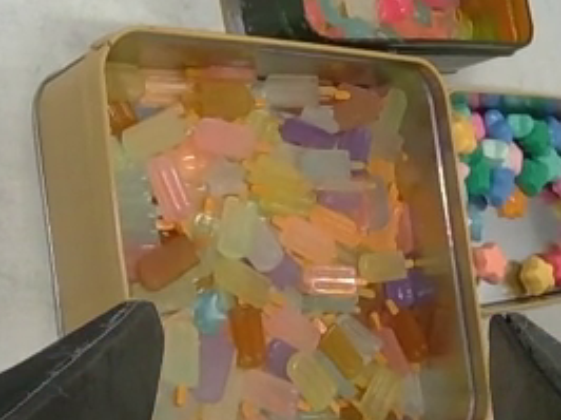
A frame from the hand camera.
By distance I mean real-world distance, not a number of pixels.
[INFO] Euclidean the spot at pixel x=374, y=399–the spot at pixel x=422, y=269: 2.8 inches
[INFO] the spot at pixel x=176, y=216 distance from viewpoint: 13.7 inches
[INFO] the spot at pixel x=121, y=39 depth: 11.8 inches
